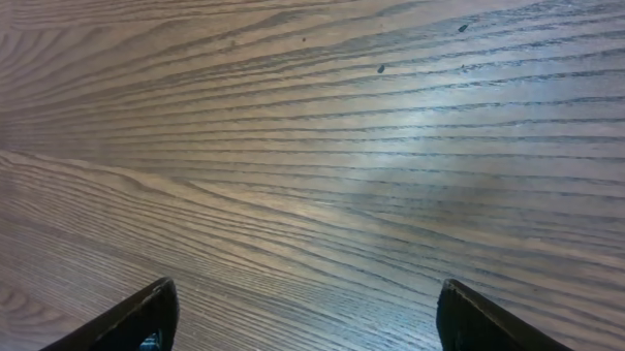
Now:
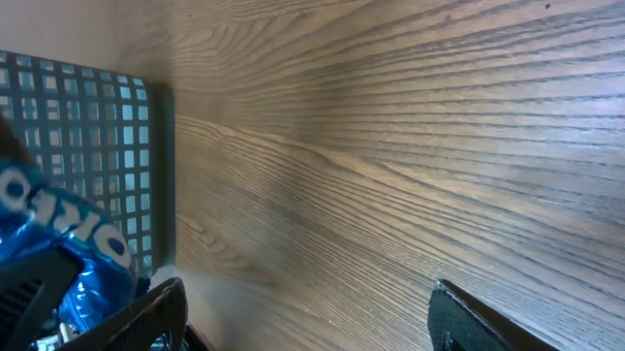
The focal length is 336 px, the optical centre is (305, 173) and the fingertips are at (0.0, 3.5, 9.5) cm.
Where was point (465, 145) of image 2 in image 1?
[257, 158]
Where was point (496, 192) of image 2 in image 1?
[285, 199]
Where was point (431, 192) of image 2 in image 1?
[235, 205]
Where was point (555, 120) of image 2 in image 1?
[319, 133]
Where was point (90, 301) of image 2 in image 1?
out of view
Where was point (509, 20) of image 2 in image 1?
[279, 48]
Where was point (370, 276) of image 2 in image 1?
[190, 298]
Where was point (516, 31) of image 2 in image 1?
[284, 58]
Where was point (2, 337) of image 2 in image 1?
out of view
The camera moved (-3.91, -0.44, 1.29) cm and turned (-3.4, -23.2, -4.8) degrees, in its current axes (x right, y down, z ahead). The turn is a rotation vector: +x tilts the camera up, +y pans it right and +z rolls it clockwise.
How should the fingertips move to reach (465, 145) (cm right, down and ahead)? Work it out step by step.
Match in image 1: (257, 158)
Lens distortion: small
Corrected for the turn = (257, 158) rotated by (3.4, 23.2, 4.8) degrees = (398, 139)
Parallax in x = 398 - 465 = -67 px
Pixels from centre = 398 - 305 = 93 px
Depth = (focal length * move right - pixels from centre * move ahead) / parallax = (336 * (-3.91) - 93 * 1.29) / (-67) = (-1313.76 - 119.97) / (-67) = -1433.73 / (-67) = 21.4 cm
Right of the camera = (x - centre x) * depth / focal length = (465 - 305) * 21.4 / 336 = 10.2 cm
Down from the camera = (y - centre y) * depth / focal length = (145 - 173) * 21.4 / 336 = -1.8 cm
From the fingertips = (right, down, depth) - fingertips = (10.2, -1.8, 21.4) - (0.0, 3.5, 9.5) = (10.2, -5.3, 11.9) cm
Between the fingers? no
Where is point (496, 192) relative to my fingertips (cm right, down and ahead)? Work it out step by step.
Match in image 1: (285, 199)
Lens distortion: small
Corrected for the turn = (285, 199) rotated by (3.4, 23.2, 4.8) degrees = (424, 184)
Parallax in x = 424 - 496 = -72 px
Pixels from centre = 424 - 305 = 119 px
Depth = (focal length * move right - pixels from centre * move ahead) / parallax = (336 * (-3.91) - 119 * 1.29) / (-72) = (-1313.76 - 153.51) / (-72) = -1467.27 / (-72) = 20.4 cm
Right of the camera = (x - centre x) * depth / focal length = (496 - 305) * 20.4 / 336 = 11.6 cm
Down from the camera = (y - centre y) * depth / focal length = (192 - 173) * 20.4 / 336 = 1.2 cm
From the fingertips = (right, down, depth) - fingertips = (11.6, 1.2, 20.4) - (0.0, 3.5, 9.5) = (11.6, -2.3, 10.9) cm
Between the fingers? no
